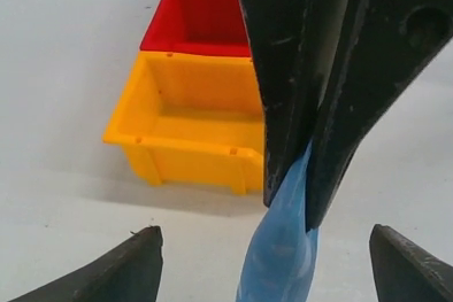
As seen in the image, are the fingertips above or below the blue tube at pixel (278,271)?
above
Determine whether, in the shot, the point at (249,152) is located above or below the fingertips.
above
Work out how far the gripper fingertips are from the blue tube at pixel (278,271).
approx. 15 mm
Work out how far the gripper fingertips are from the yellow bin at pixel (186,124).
approx. 381 mm
